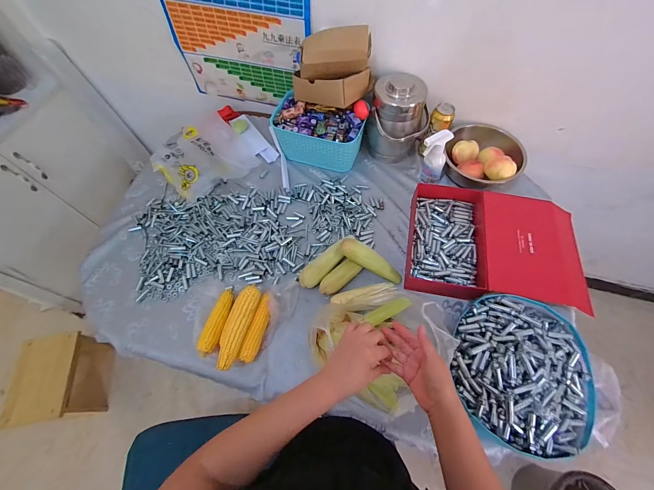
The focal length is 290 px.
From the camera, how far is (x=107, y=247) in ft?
2.721

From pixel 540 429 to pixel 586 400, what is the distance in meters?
0.125

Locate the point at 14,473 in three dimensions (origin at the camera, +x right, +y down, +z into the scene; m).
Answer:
(-1.262, 0.923, 1.157)

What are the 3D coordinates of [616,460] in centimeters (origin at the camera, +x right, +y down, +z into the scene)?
(122.2, 91.1, 121.0)

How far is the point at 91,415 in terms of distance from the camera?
123.5cm

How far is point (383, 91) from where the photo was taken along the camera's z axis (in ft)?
2.624

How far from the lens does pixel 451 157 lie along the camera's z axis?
91.5 cm

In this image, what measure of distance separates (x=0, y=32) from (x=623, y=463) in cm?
293.2

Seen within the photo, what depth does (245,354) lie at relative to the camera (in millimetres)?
646

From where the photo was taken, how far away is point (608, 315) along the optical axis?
1494mm

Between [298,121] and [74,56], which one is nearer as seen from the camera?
[298,121]

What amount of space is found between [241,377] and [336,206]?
1.699 feet

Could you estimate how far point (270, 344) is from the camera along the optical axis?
692 millimetres

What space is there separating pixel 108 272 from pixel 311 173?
65.7cm

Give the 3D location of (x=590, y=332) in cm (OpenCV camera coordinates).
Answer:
(139.1, 46.2, 151.6)

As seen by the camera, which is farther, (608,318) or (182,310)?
(608,318)

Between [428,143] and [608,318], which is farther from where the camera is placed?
[608,318]

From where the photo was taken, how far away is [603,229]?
1.257m

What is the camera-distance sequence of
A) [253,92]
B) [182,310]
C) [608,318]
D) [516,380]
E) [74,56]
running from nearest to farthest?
[516,380] < [182,310] < [253,92] < [74,56] < [608,318]

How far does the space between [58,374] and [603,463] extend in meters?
2.244

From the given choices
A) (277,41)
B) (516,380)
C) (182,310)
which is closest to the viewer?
(516,380)

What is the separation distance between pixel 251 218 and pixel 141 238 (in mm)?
323

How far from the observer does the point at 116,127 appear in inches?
55.85
